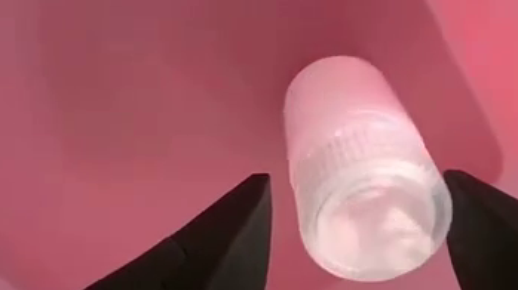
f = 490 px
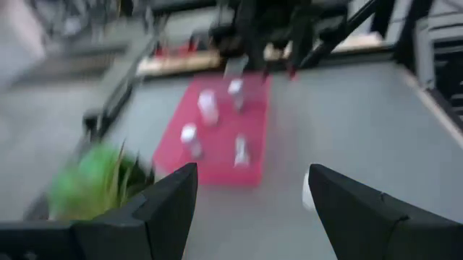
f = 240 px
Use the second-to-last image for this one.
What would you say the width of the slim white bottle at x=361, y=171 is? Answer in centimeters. 2.9
